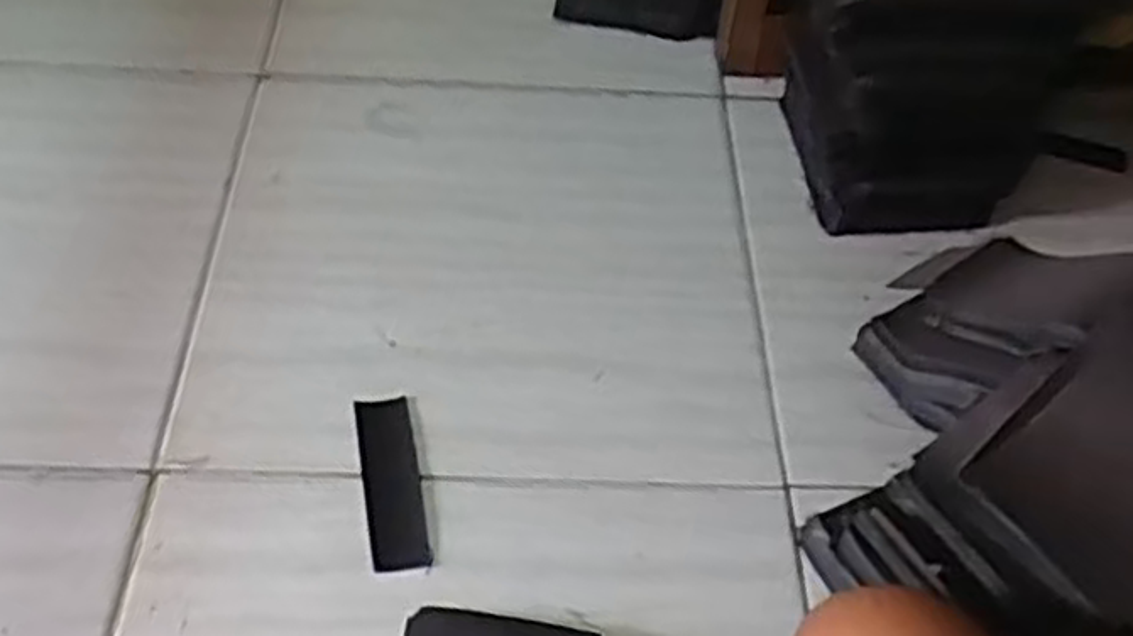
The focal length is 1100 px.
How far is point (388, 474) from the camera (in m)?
0.686
